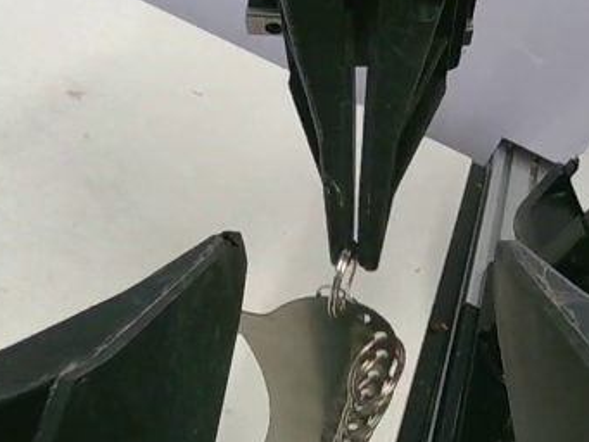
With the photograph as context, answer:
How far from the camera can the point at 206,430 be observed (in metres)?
0.129

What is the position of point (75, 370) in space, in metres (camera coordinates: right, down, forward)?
(-0.025, 0.017, 0.084)

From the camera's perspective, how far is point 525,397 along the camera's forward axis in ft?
0.362

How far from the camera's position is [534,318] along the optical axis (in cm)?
10.2

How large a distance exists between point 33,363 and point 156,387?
21 mm

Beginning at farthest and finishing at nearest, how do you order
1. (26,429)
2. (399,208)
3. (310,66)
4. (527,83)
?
(527,83)
(399,208)
(310,66)
(26,429)

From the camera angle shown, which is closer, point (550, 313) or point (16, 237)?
point (550, 313)

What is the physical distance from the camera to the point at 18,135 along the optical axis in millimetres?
494

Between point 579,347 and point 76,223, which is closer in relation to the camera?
point 579,347

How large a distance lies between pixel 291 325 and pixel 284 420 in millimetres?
41

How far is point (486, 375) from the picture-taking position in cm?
44.6

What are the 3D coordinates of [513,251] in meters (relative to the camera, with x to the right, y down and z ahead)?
(0.043, 0.006, 0.130)

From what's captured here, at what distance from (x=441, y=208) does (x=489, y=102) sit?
162 mm

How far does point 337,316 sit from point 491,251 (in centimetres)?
38.2

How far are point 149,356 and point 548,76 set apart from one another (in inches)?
24.63

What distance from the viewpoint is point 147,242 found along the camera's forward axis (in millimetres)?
456

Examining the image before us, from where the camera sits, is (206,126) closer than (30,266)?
No

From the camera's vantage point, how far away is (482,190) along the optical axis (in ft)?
2.073

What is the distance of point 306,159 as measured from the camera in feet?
1.882

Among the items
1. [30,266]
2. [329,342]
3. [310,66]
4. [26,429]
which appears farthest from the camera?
[30,266]

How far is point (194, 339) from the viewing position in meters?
0.120

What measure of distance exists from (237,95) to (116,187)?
0.170 meters

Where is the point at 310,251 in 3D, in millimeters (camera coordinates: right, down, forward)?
(12, 21, 494)
